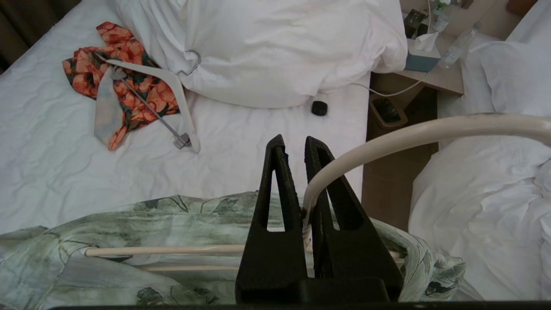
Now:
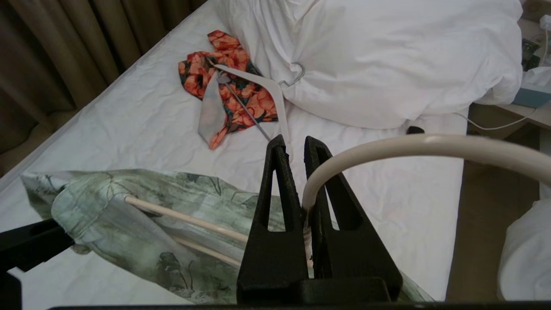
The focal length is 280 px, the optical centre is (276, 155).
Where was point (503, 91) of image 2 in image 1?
[391, 60]
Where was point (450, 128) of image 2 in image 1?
[353, 99]
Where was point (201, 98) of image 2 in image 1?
[95, 98]
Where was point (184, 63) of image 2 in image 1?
[69, 61]
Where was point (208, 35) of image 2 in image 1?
[97, 28]
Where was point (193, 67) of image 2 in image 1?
[79, 65]
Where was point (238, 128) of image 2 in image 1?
[139, 125]
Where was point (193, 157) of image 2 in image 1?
[90, 162]
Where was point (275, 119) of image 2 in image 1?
[178, 111]
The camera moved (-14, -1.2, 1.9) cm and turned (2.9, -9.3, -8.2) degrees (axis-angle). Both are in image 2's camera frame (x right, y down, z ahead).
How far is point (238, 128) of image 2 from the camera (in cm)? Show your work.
Same point in image 1: (139, 125)
Lens distortion: small
Corrected for the turn = (139, 125) rotated by (-2.9, 9.3, 8.2) degrees = (196, 126)
Parallax in x = 196 - 238 = -42 px
Pixels from centre = 196 - 276 = -80 px
Depth = (focal length * move right - pixels from centre * move ahead) / parallax = (280 * (-14) - (-80) * 1.9) / (-42) = (-3920 - (-152)) / (-42) = -3768 / (-42) = 89.7 cm
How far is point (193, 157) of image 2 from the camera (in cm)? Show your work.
Same point in image 1: (90, 162)
Lens distortion: small
Corrected for the turn = (90, 162) rotated by (-2.9, 9.3, 8.2) degrees = (149, 154)
Parallax in x = 149 - 193 = -44 px
Pixels from centre = 149 - 276 = -127 px
Depth = (focal length * move right - pixels from centre * move ahead) / parallax = (280 * (-14) - (-127) * 1.9) / (-44) = (-3920 - (-241.3)) / (-44) = -3678.7 / (-44) = 83.6 cm
